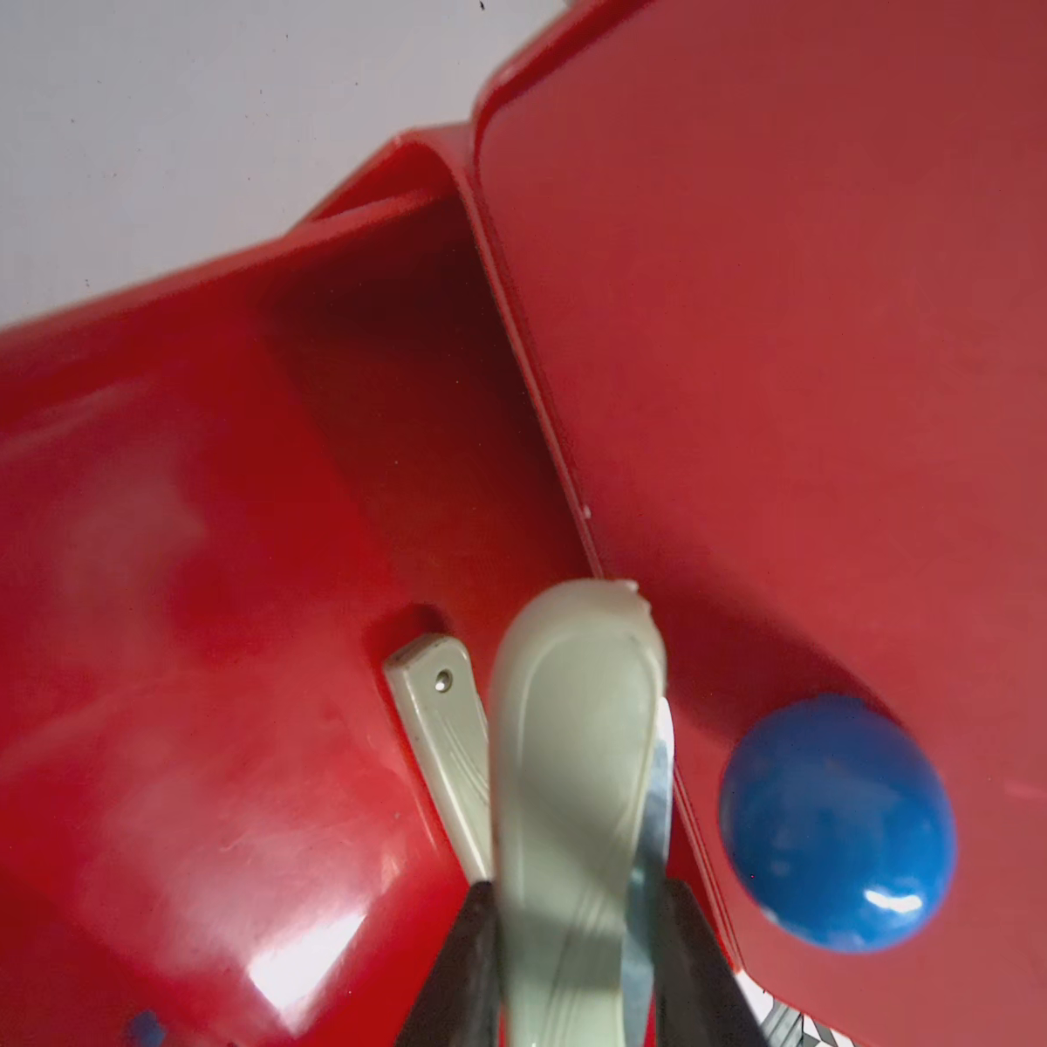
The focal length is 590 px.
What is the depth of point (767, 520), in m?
0.08
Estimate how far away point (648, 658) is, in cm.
7.6
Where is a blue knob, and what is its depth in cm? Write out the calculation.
Position in the image: (838, 825)
Edges: (744, 887), (932, 766)
Span in pixels = √((932 − 744)² + (887 − 766)²) = 224 px
Real span ≈ 3.1 cm
Depth = focal length × real span ÷ span in pixels = 590 × 3.1 ÷ 224 = 8.2 cm
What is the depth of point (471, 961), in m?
0.07
